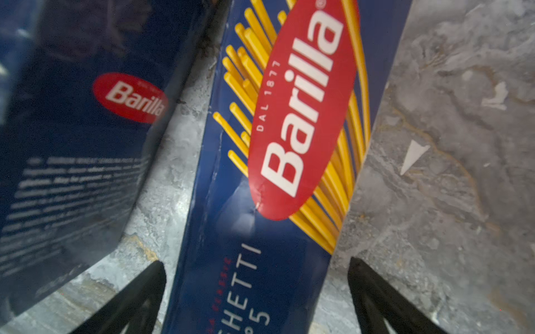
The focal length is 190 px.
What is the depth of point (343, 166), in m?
0.072
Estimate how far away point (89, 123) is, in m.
0.063
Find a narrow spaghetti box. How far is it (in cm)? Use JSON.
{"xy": [307, 56], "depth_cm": 6.7}
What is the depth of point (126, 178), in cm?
9.3
